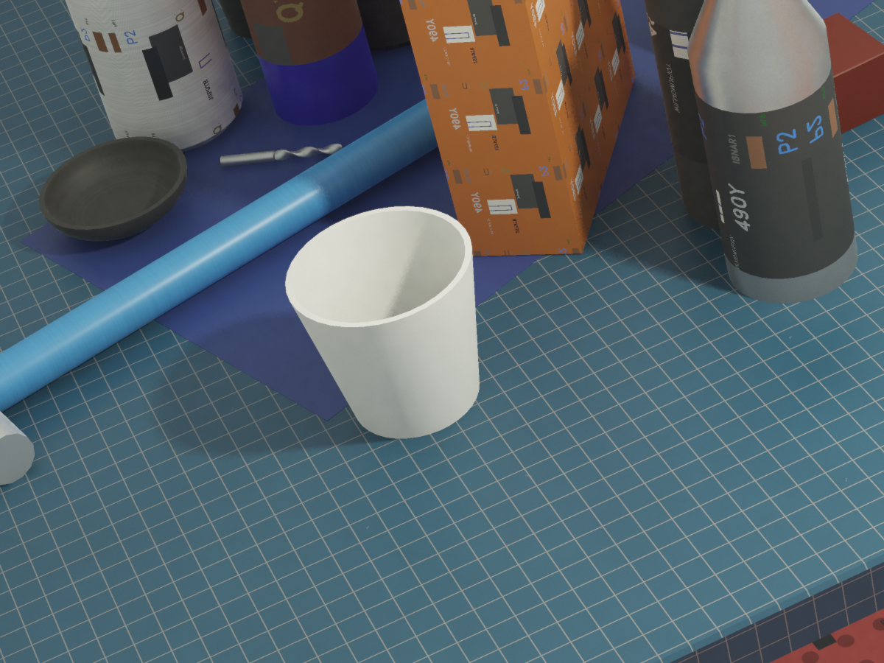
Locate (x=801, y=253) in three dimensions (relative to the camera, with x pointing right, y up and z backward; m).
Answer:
(0.164, 0.036, -1.123)

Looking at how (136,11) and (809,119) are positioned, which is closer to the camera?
(809,119)

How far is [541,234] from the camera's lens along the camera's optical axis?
1202 mm

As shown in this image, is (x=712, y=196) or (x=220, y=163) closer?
(x=712, y=196)

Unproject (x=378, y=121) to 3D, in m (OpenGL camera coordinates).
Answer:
(-0.035, 0.114, -1.334)

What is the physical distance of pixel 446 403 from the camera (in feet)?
3.660

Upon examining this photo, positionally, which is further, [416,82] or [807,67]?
[416,82]

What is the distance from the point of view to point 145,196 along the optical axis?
1320 mm

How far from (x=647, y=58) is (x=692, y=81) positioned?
186mm

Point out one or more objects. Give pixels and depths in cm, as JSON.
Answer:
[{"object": "cup", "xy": [406, 351], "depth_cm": 108.2}]

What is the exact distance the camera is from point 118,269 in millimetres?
1280

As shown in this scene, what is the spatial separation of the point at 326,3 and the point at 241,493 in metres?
0.308

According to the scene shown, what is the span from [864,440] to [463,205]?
247 millimetres

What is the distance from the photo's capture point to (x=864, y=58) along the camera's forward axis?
47.99 inches

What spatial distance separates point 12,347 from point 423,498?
241mm

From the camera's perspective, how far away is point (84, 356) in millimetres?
1212

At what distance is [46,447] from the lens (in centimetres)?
117.9

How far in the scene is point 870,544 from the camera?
1012 millimetres
